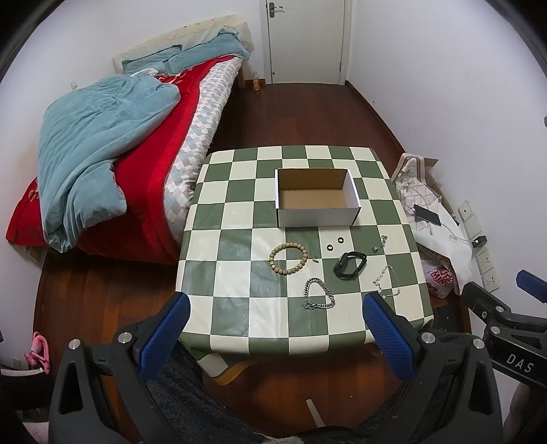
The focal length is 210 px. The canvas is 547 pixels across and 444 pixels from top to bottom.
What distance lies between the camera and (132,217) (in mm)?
531

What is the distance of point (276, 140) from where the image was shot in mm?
1326

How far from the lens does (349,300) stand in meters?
0.379

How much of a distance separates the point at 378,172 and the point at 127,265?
3.857 ft

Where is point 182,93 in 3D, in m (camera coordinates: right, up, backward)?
(-0.497, 0.738, -0.856)

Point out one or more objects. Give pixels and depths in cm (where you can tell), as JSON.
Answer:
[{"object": "silver chain bracelet", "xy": [318, 294]}, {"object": "black wristband", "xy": [349, 265], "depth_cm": 41.6}, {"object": "thin silver necklace", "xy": [386, 278]}, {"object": "wooden bead bracelet", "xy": [288, 257]}, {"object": "open white cardboard box", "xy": [316, 213], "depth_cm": 42.2}, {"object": "bed", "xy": [113, 143], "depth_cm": 50.4}]

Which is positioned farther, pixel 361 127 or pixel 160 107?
pixel 361 127

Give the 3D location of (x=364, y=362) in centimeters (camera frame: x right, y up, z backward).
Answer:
(34.4, -50.2, -64.0)

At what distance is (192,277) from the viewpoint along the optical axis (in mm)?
414

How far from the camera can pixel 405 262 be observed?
41.0cm

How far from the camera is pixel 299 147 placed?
2.021 ft

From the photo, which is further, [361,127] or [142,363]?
[361,127]

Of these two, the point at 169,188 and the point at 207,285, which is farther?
the point at 169,188

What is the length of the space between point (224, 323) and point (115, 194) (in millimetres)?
452

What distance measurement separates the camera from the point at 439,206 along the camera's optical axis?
0.774 metres

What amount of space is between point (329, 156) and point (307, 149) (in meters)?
0.073

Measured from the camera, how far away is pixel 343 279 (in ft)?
1.318

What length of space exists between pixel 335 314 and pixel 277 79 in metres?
2.411
